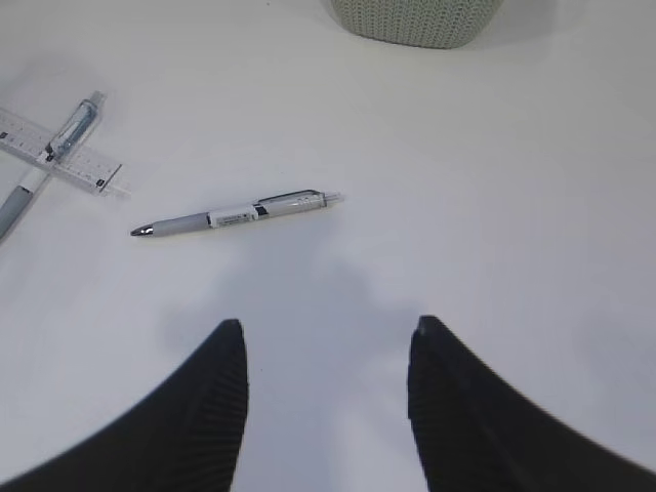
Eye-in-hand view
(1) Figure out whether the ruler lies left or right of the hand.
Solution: Left, that's it.
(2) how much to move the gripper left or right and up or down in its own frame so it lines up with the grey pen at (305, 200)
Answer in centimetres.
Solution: The alignment correction needed for the grey pen at (305, 200) in the end effector's frame is 1.0 cm to the left and 5.8 cm down.
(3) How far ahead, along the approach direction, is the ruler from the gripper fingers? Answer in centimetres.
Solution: 26.8 cm forward.
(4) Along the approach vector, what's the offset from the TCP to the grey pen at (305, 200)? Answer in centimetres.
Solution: About 23.5 cm.
